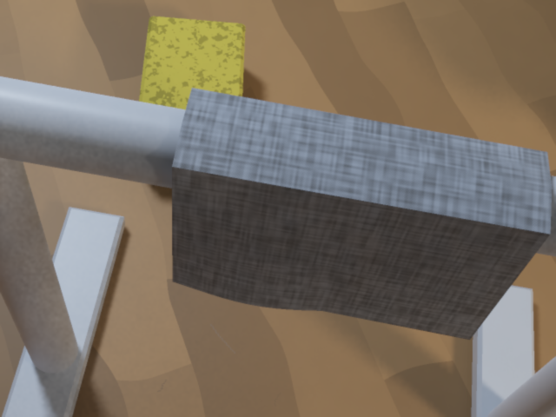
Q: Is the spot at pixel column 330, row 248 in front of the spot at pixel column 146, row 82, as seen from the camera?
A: Yes.
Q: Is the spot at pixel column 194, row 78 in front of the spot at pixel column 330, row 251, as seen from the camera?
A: No.
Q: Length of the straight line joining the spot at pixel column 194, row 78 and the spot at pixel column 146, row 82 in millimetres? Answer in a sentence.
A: It comes to 26 millimetres.
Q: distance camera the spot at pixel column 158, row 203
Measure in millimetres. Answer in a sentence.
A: I'd say 452 millimetres.
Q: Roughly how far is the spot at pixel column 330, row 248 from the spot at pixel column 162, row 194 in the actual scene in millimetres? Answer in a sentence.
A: It's about 237 millimetres.
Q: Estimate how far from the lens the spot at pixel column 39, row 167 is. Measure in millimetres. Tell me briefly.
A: About 455 millimetres.
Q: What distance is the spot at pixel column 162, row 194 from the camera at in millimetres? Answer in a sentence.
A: I'd say 455 millimetres.
